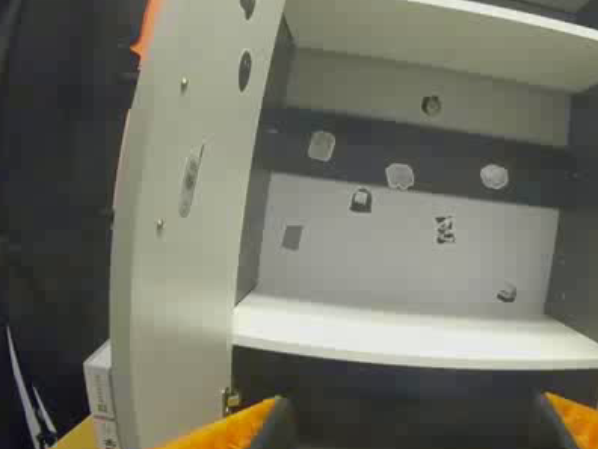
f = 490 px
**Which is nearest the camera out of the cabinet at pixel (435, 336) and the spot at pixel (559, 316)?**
It looks like the cabinet at pixel (435, 336) is nearer.

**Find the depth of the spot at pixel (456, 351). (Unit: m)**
It's roughly 0.520 m from the lens.

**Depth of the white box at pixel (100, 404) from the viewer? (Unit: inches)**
I'd estimate 20.4 in.

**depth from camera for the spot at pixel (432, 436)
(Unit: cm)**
The depth is 60.1 cm.

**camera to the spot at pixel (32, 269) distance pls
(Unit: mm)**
Maybe 959 mm.

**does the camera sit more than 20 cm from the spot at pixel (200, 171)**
Yep

